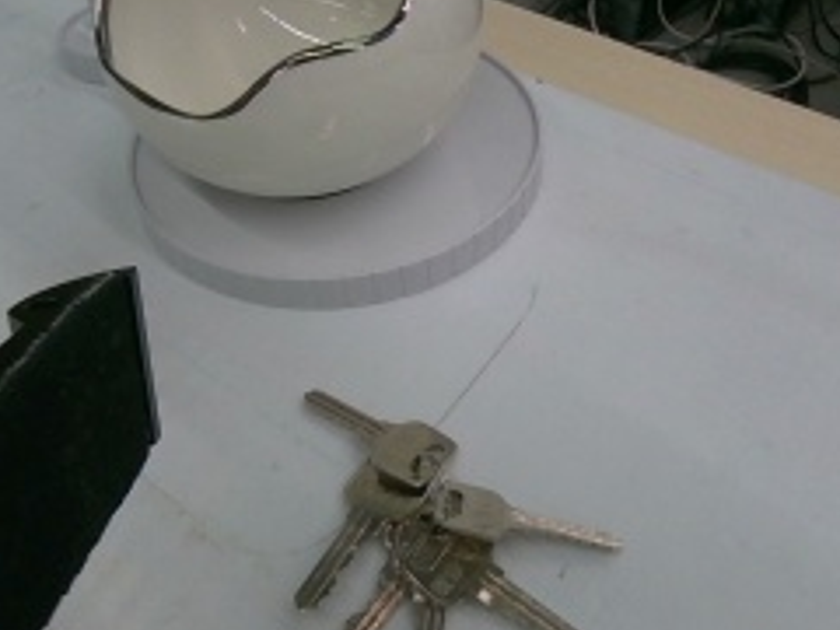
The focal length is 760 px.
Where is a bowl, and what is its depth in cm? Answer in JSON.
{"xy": [285, 22], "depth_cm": 31.2}
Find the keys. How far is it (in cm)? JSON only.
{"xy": [428, 540], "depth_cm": 20.5}
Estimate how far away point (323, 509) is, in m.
0.22
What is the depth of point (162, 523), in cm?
21.6
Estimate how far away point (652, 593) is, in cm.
19.9
